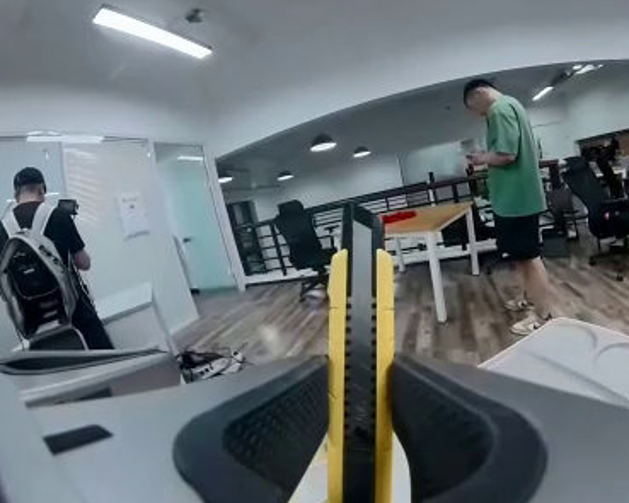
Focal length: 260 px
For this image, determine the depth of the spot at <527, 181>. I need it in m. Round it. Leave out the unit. 1.1
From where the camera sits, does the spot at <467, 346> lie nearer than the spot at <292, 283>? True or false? True.
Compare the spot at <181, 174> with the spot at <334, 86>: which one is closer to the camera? spot at <334, 86>
